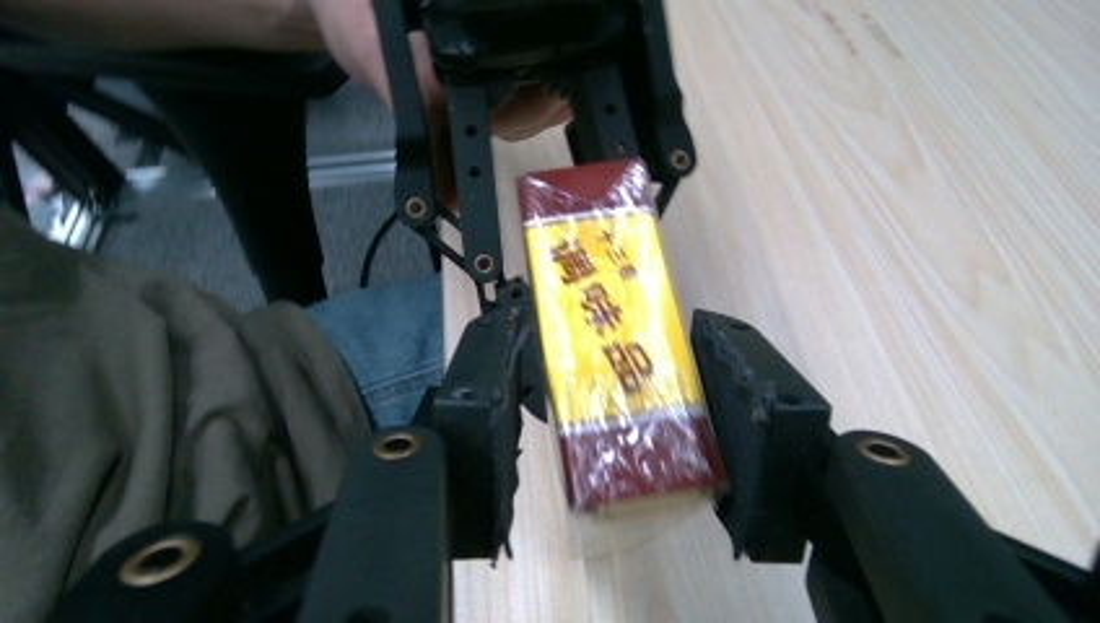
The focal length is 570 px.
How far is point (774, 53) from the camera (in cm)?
36.0
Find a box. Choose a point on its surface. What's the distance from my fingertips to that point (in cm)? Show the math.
Where the fingertips would meet: pixel (593, 344), depth: about 11.2 cm
Box: pixel (616, 338), depth: about 8.9 cm
Forward = object depth - fingertip depth = 8.9 - 11.2 = -2.3 cm
Right of the fingertips: about 0.2 cm
Down from the fingertips: about -0.2 cm
Total distance = sqrt(forward^2 + right^2 + down^2) = sqrt((-2.3)^2 + 0.2^2 + (-0.2)^2) = 2.3 cm
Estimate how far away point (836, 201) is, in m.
0.287
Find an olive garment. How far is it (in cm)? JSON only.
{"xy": [156, 416], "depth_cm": 24.8}
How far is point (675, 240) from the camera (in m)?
0.277
